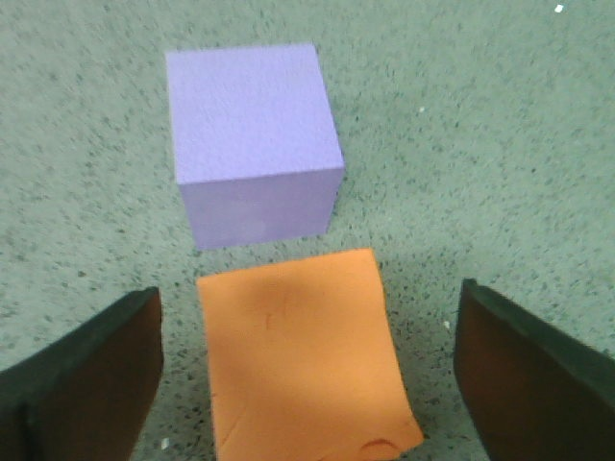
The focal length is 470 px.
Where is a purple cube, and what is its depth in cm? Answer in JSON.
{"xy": [259, 160], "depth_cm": 17.1}
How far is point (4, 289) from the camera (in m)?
0.201
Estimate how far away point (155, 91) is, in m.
0.257
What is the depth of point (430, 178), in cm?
24.6
